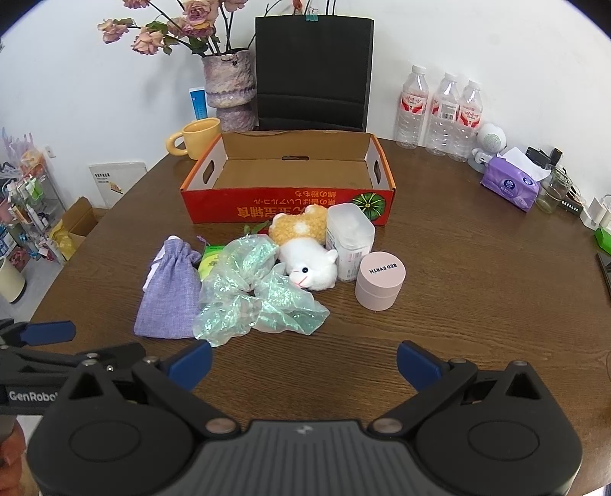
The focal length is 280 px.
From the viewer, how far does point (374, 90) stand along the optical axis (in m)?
0.594

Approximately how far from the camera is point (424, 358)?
0.344 ft

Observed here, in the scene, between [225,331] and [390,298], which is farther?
[390,298]

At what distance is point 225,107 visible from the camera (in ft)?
1.986

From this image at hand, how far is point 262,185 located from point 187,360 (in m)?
0.470

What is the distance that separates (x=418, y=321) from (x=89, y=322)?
1.528 feet

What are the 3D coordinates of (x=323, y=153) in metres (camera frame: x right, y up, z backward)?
(0.038, 0.264, -0.574)

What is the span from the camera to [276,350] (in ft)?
1.037

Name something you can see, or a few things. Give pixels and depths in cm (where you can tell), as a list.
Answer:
- white plush [311, 267]: 33.5 cm
- shimmery green scrunchie [256, 290]: 32.2 cm
- glass [552, 193]
- clear lidded tub [349, 240]
- flower vase [229, 92]: 57.1 cm
- purple drawstring pouch [168, 290]: 34.0 cm

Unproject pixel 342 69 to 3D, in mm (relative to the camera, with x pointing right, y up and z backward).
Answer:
(76, 426, -469)

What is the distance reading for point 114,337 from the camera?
31.9 cm

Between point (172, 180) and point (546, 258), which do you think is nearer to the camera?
point (546, 258)

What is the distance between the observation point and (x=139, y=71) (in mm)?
642

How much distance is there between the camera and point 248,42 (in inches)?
21.51

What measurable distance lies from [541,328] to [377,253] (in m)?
0.296

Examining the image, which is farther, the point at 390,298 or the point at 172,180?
the point at 172,180

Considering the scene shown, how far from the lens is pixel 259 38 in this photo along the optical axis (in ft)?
1.482

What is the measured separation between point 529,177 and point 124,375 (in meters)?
0.731
